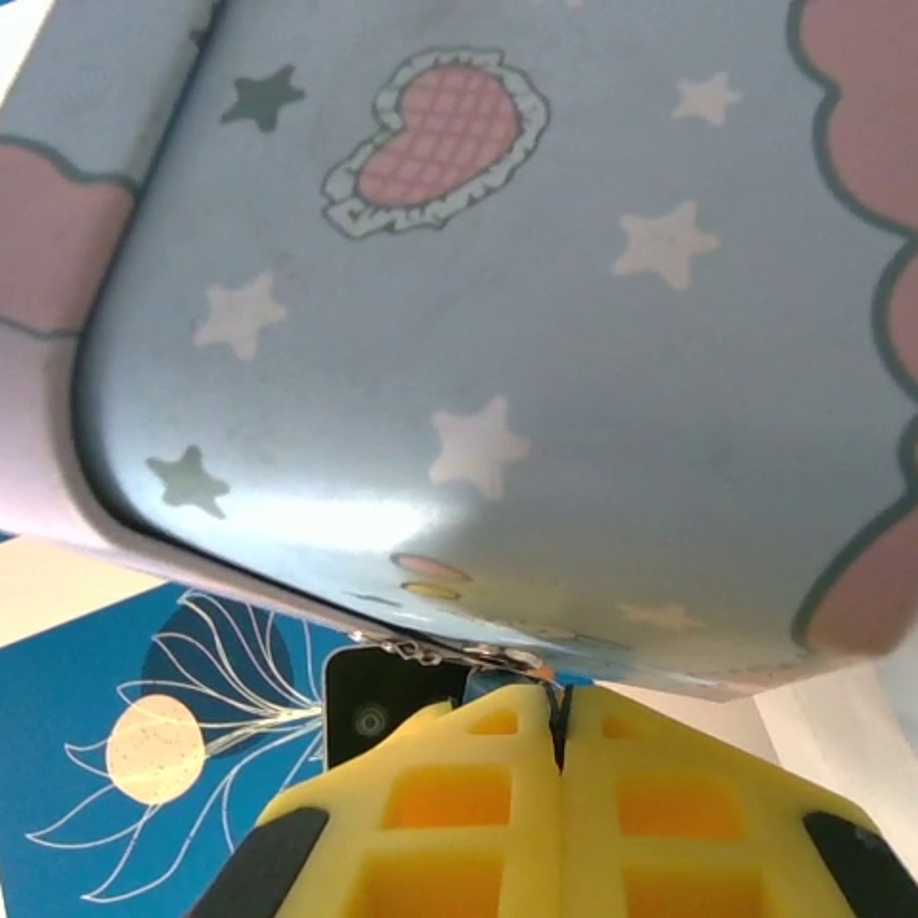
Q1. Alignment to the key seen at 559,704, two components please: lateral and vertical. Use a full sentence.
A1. Lining up the fingers on the key seen at 559,704 means moving them 1 millimetre to the left and 9 millimetres up.

